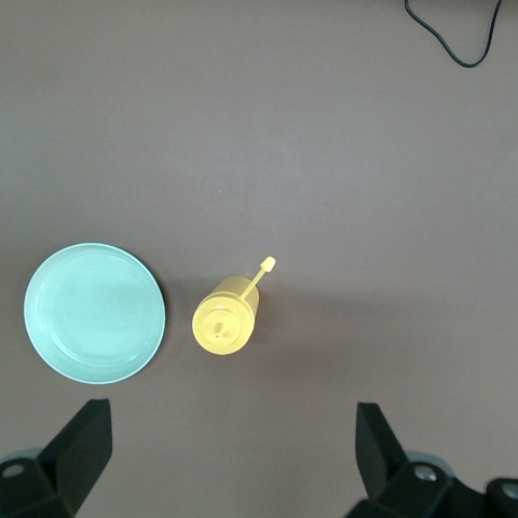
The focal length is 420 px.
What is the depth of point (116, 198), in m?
0.583
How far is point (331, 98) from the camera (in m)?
0.563
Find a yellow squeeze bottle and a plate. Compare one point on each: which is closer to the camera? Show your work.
Yellow squeeze bottle: pixel (225, 315), depth ≈ 41.9 cm
Plate: pixel (95, 313), depth ≈ 59.2 cm
Comparison: 41.9 < 59.2
Closer to the camera: yellow squeeze bottle
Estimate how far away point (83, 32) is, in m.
0.564
